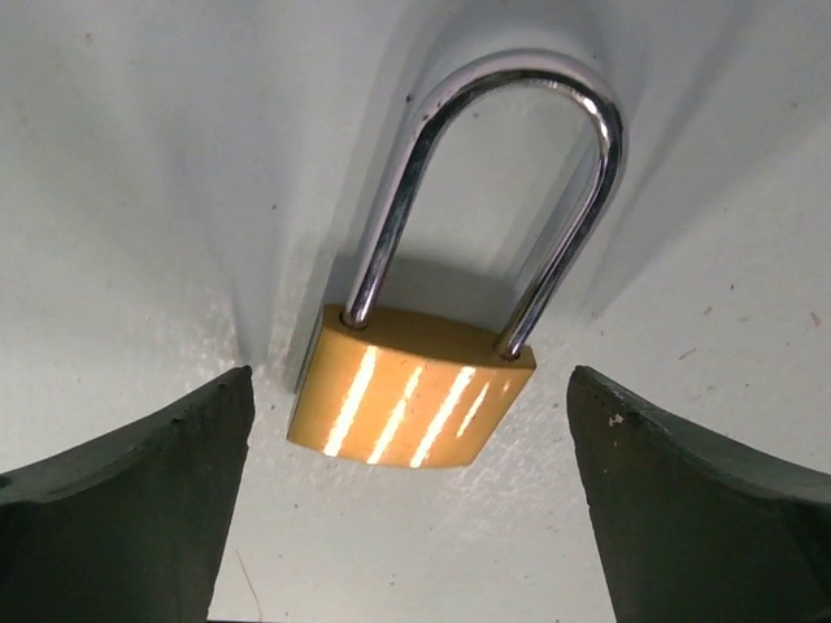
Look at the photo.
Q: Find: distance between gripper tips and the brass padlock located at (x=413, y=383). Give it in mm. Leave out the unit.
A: 11
